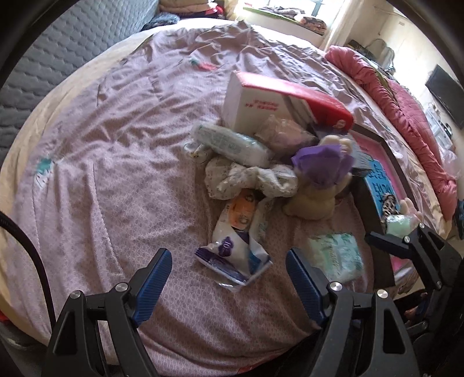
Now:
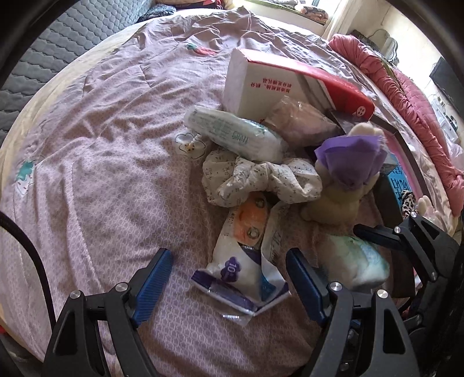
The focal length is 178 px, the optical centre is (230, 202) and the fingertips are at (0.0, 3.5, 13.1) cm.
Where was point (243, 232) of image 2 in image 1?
[235, 219]
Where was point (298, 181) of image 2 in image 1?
[279, 181]
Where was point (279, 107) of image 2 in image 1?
[266, 123]
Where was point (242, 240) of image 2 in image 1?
[235, 225]
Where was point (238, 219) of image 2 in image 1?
[232, 210]
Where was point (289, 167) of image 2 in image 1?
[272, 170]
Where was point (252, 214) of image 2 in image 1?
[243, 206]
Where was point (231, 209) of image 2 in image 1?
[227, 201]
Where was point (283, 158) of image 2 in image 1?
[270, 164]
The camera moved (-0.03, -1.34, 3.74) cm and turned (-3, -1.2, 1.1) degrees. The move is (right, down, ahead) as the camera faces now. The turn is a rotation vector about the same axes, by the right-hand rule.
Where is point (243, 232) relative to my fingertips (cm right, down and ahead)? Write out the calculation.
Match in image 1: (235, 219)
Lens distortion: small
Corrected for the turn = (235, 219) rotated by (3, 1.2, -1.1) degrees = (239, 210)
Disparity in y = 210 - 232 = -22 px
Pixels from centre = 210 - 202 = 8 px
Depth = (focal length · move down - pixels from centre · move ahead) / disparity = (178 · (-1.34) - 8 · 3.74) / (-22) = (-238.52 - 29.92) / (-22) = -268.44 / (-22) = 12.2 cm
Right of the camera = (x - centre x) · depth / focal length = (243 - 230) · 12.2 / 178 = 0.9 cm
Down from the camera = (y - centre y) · depth / focal length = (232 - 202) · 12.2 / 178 = 2.1 cm
Offset = (right, down, depth) - fingertips = (0.9, 2.1, 12.2) - (0.0, 3.5, 13.1) = (0.9, -1.4, -0.9) cm
Between the fingers? maybe
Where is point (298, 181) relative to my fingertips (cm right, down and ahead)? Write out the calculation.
Match in image 1: (279, 181)
Lens distortion: too large to triangulate
Depth ≈ 11.5 cm
Right of the camera ≈ 4.7 cm
Down from the camera ≈ -1.4 cm
Offset = (right, down, depth) - fingertips = (4.7, -1.4, 11.5) - (0.0, 3.5, 13.1) = (4.7, -4.9, -1.6) cm
Between the fingers? no
